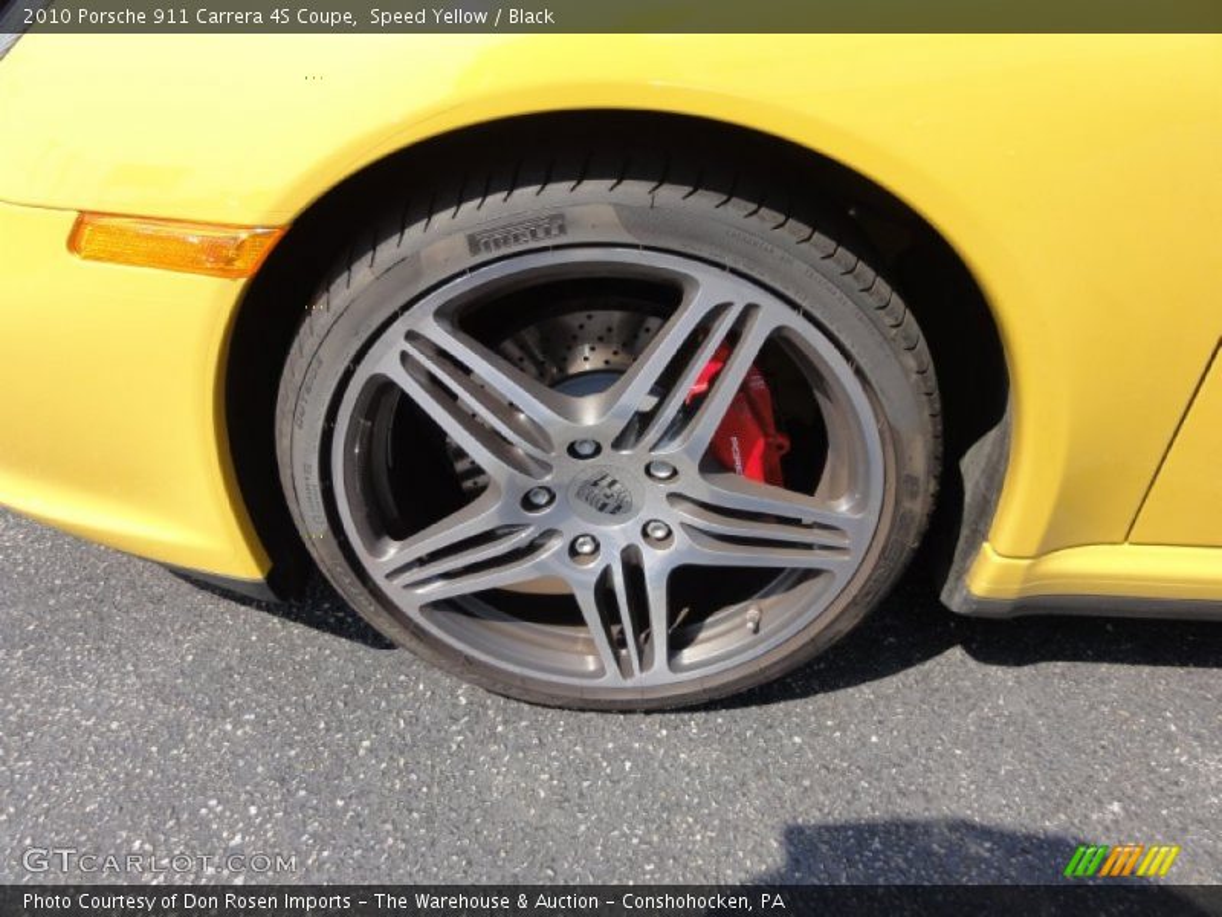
The front wheel @ (608,436) has a width of 0.67 m.
The span of the wheel well @ (750,149) from edge to edge is 0.71 m.
The scene depth at the wheel well @ (750,149) is 1.20 m.
